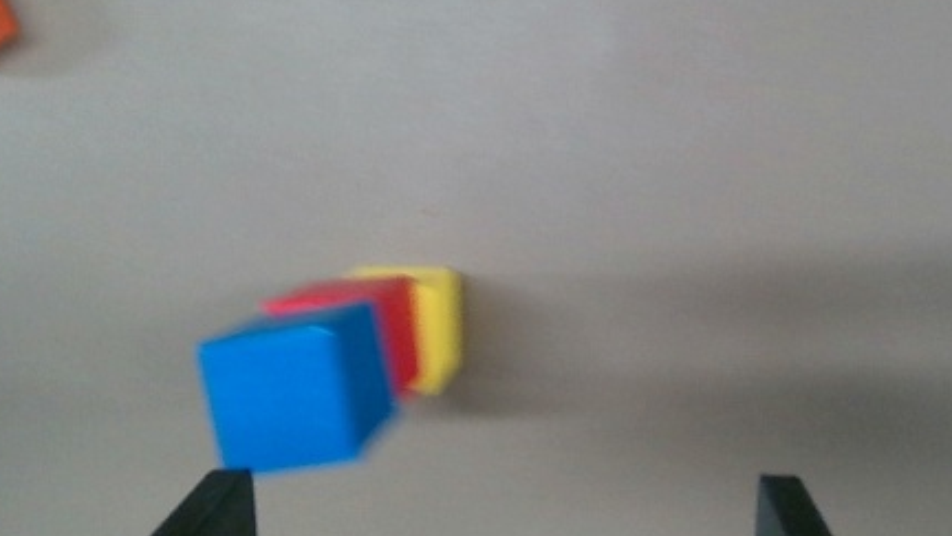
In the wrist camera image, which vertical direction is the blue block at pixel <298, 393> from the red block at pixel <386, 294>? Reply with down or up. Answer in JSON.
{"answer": "down"}
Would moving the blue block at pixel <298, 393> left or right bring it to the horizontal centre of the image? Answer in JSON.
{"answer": "right"}
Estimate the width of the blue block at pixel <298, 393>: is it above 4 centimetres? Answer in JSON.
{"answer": true}
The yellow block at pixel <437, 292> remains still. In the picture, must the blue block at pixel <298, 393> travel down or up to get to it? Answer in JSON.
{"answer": "up"}
